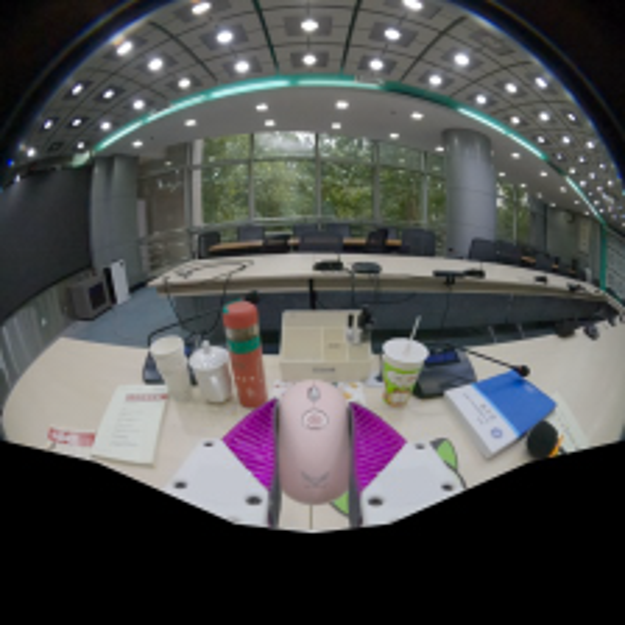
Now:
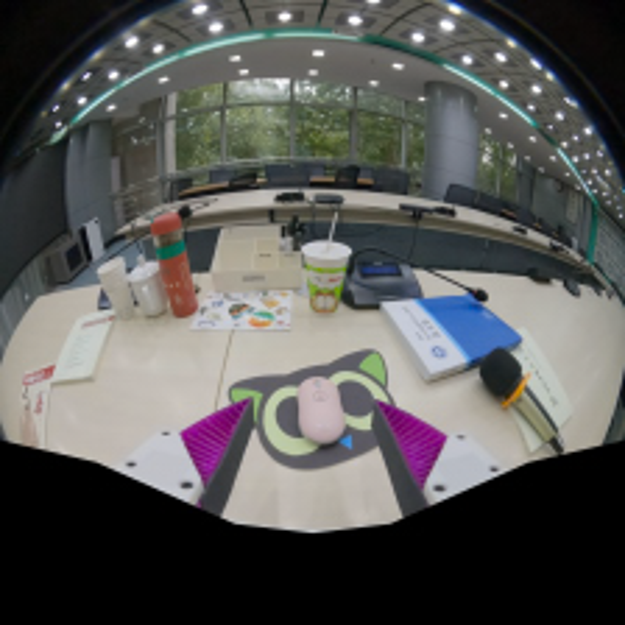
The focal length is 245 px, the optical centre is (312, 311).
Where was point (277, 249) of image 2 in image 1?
[345, 339]
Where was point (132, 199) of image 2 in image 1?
[158, 246]
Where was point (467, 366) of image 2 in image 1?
[517, 440]
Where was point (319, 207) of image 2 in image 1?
[358, 277]
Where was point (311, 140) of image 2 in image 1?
[332, 196]
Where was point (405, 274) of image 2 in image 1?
[461, 360]
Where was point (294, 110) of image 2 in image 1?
[319, 166]
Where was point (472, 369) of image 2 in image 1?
[520, 441]
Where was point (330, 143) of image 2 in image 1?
[351, 199]
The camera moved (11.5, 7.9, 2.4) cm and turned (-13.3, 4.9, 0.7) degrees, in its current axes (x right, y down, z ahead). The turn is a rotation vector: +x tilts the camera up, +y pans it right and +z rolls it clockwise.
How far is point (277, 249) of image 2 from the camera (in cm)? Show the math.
In image 1: (345, 339)
Lens distortion: small
With the camera's turn undone = (345, 339) rotated by (13.3, -4.9, -0.7) degrees = (324, 282)
Parallax in x = 324 − 277 = 47 px
Pixels from centre = 324 − 312 = 12 px
Depth = (focal length × move right − pixels from centre × move ahead) / parallax = (245 × 11.5 − 12 × 2.4) / 47 = (2817.5 − 28.8) / 47 = 2788.7 / 47 = 59.3 cm
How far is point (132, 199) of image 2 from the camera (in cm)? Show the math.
In image 1: (158, 246)
Lens distortion: too large to triangulate
Depth by eye ≈ 385.3 cm
